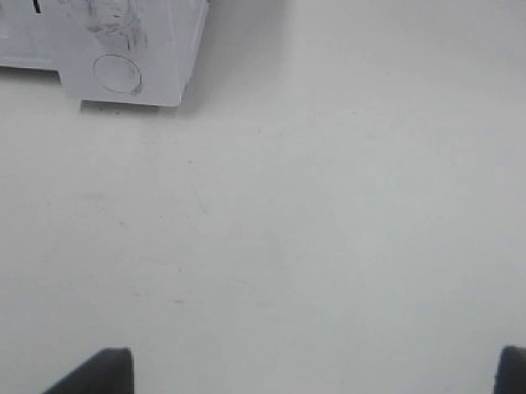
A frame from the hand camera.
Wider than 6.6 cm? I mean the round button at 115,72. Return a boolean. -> False
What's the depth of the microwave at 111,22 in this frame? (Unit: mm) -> About 432 mm.
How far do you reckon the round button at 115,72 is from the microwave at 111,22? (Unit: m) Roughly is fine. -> About 0.06 m.
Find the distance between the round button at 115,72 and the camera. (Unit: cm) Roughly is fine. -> About 48 cm.
